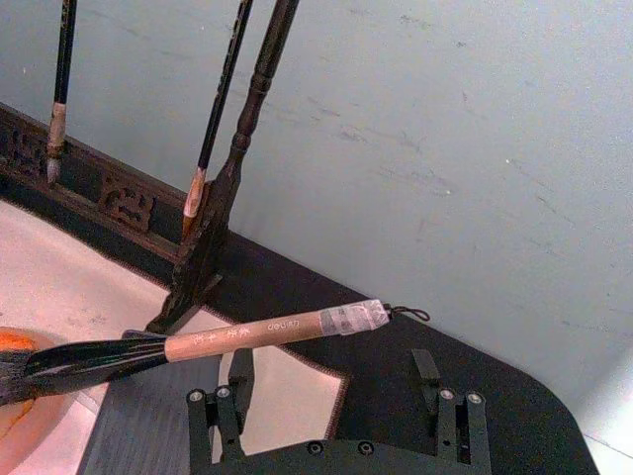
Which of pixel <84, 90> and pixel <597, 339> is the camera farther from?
pixel <84, 90>
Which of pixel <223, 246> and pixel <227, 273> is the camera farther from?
pixel <227, 273>
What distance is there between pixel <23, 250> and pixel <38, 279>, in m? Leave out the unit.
0.041
